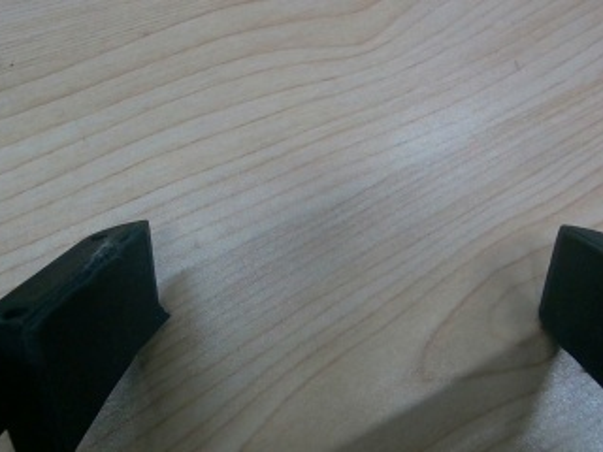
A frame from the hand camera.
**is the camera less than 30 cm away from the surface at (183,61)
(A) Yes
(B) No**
A

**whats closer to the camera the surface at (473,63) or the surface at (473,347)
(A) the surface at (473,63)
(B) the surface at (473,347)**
B

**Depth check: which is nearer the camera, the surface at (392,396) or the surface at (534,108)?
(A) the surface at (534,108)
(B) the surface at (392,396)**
B

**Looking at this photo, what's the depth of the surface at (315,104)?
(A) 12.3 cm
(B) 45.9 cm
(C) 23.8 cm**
A

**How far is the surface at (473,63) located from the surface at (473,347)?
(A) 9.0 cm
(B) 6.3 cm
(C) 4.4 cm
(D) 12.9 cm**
A

